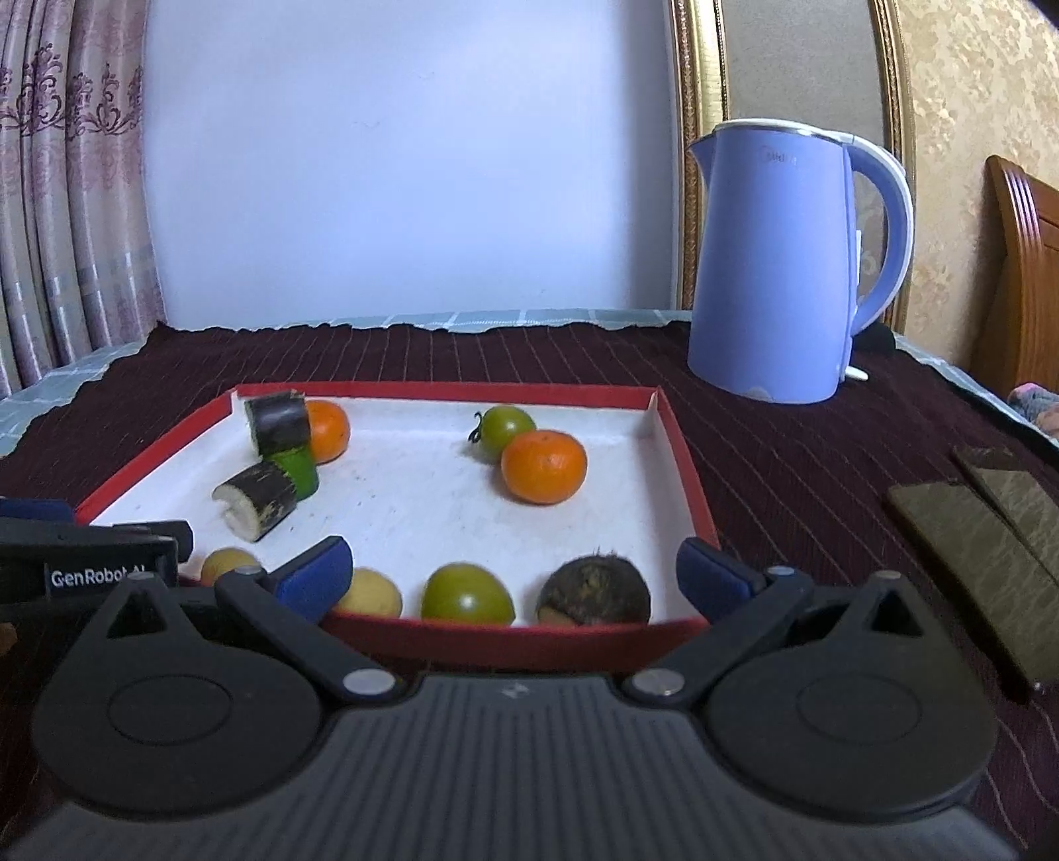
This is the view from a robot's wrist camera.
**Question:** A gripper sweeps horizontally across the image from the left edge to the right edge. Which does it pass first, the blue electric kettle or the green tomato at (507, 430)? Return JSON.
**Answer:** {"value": "the green tomato"}

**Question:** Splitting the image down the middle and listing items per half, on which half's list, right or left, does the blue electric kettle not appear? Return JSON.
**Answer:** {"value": "left"}

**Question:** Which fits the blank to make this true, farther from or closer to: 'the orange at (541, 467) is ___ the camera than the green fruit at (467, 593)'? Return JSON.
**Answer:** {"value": "farther from"}

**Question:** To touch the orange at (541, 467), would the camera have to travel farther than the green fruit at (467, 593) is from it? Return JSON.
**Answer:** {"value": "yes"}

